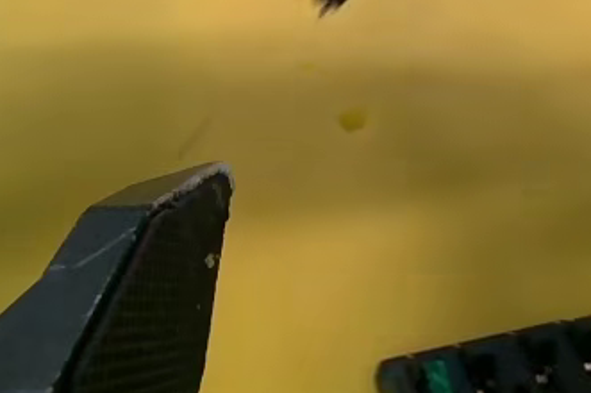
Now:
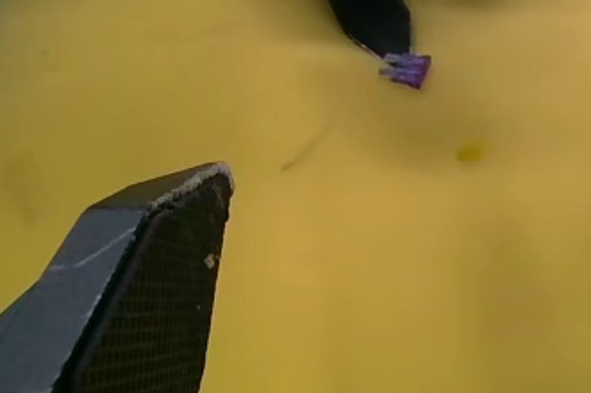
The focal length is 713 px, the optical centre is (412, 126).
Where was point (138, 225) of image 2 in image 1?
on the gripper
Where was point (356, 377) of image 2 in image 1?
[265, 328]
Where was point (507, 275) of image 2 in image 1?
[396, 220]
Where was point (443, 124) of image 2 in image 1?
[325, 95]
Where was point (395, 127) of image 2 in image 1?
[280, 104]
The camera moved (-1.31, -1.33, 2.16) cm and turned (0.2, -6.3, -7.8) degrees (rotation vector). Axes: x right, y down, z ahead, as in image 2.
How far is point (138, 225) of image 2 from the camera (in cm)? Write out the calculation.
Match in image 1: it moves with the camera, so can't triangulate
Depth ≈ 7.3 cm
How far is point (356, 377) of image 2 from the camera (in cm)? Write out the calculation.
Match in image 1: (265, 328)
Lens distortion: small
Corrected for the turn = (265, 328) rotated by (-0.2, 6.3, 7.8) degrees = (319, 311)
Shift in y = 311 - 377 = -66 px
Pixels from centre = 311 - 126 = 185 px
Depth = (focal length × move down - pixels from centre × move ahead) / shift = (713 × (-1.33) - 185 × 2.16) / (-66) = (-948.29 - 399.6) / (-66) = -1347.89 / (-66) = 20.4 cm
